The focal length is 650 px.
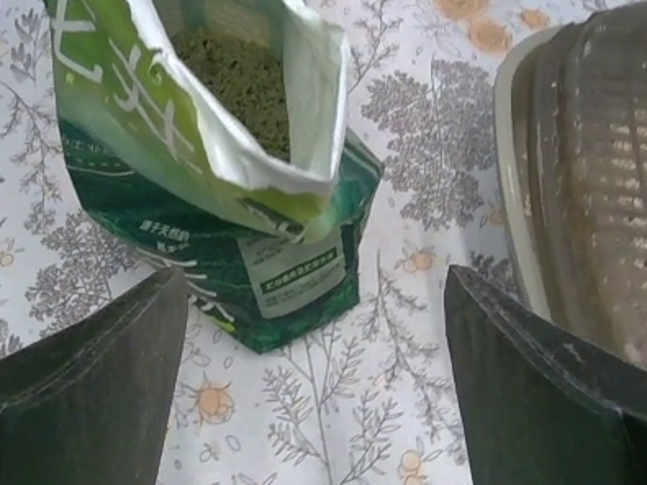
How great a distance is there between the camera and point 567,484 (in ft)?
0.260

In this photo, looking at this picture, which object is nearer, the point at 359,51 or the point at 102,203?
the point at 102,203

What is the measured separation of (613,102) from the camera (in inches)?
12.02

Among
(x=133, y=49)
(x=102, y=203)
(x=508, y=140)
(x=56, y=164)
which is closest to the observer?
(x=133, y=49)

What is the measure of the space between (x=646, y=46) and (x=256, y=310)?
23.2 centimetres

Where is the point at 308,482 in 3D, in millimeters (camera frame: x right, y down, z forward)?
(-7, 111, 306)

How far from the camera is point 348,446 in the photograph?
31.4 cm

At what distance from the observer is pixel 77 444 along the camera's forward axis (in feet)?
0.283

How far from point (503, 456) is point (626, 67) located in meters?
0.269

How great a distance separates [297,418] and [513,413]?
23.1 centimetres

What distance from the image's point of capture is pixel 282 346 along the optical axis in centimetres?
33.3

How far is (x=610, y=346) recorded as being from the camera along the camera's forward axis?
9.99 inches

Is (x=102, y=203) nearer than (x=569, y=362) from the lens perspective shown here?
No

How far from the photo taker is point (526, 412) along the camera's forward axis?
9.4 cm

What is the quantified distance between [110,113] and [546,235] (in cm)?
19.0

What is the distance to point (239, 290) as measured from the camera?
0.278 meters

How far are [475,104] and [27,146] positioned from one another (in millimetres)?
285

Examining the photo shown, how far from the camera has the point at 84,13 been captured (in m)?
0.178

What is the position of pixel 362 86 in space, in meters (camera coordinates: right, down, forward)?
(0.026, -0.103, 0.417)

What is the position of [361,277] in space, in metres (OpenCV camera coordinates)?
(0.020, 0.019, 0.354)

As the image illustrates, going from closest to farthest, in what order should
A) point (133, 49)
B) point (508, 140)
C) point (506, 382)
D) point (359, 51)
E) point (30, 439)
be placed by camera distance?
point (30, 439), point (506, 382), point (133, 49), point (508, 140), point (359, 51)

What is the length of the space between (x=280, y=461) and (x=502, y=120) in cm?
20.0

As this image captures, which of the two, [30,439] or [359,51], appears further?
[359,51]
